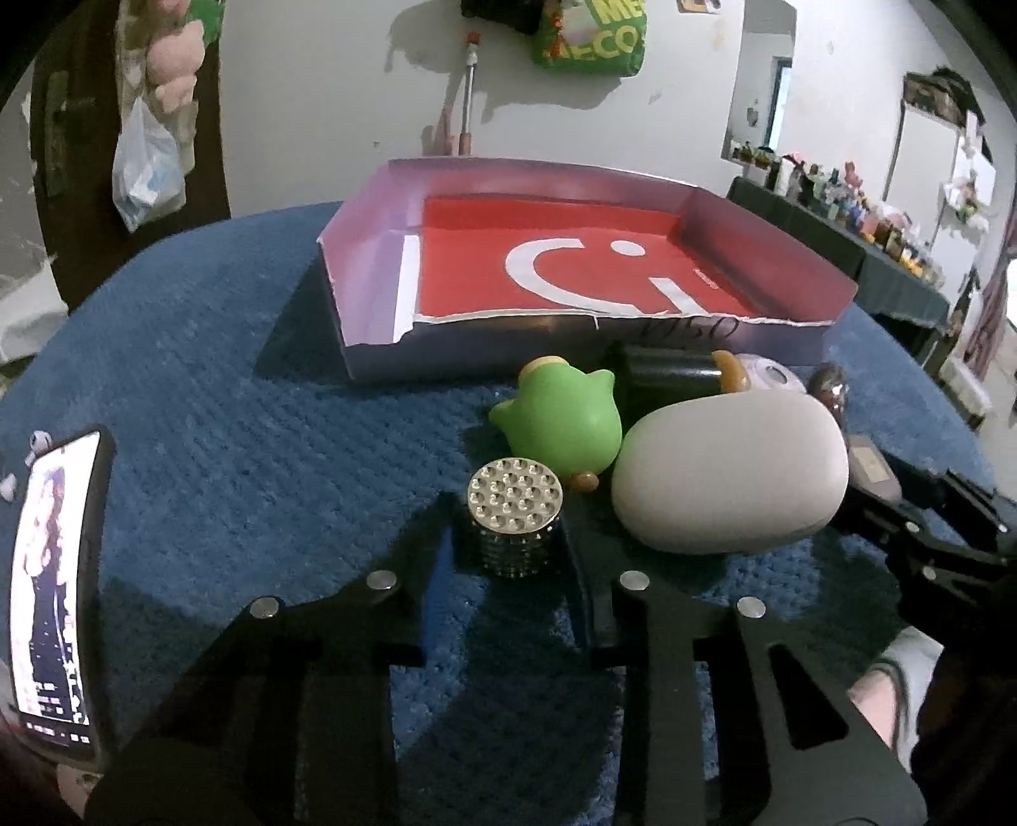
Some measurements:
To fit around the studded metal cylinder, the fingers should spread 2.3 cm.
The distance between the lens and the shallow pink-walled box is 24.6 cm.
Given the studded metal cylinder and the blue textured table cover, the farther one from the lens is the blue textured table cover.
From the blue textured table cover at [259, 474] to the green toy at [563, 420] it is 11.5 cm.
